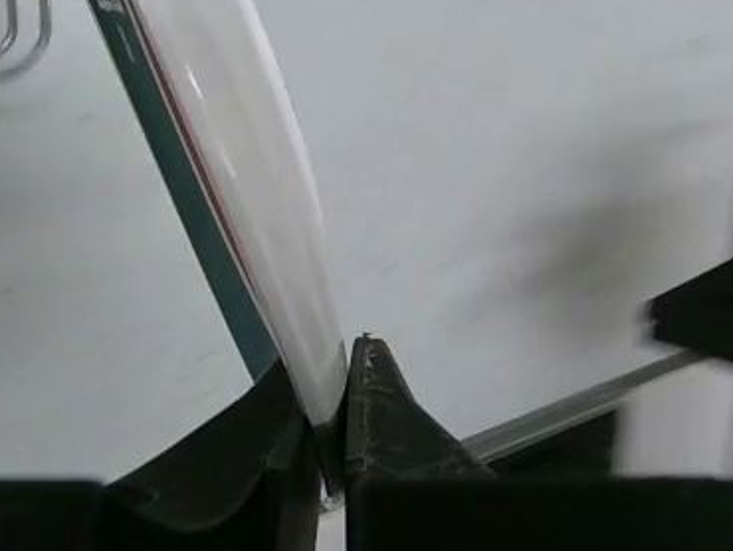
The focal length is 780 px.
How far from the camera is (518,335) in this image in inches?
24.22

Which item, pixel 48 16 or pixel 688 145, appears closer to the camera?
pixel 48 16

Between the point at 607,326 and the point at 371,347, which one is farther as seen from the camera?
the point at 607,326

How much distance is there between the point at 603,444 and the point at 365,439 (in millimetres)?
677

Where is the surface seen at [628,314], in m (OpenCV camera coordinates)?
(0.230, 0.034, 0.680)

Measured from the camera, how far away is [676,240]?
68.4cm

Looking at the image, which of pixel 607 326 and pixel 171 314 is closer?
pixel 171 314

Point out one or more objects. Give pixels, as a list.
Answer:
- green-and-red-rimmed plate (189, 149)

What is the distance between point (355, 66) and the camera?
0.468m

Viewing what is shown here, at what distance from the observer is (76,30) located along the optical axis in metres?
0.381

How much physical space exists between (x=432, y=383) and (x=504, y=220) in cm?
13.1

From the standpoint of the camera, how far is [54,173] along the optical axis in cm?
39.7

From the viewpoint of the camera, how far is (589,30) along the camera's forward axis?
1.829 feet

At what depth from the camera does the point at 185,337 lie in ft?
1.525

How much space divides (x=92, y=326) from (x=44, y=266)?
0.145 ft

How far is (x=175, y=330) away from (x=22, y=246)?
9.9cm

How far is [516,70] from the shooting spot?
533 millimetres

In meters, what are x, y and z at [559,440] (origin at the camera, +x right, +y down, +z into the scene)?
(0.170, 0.145, 0.684)
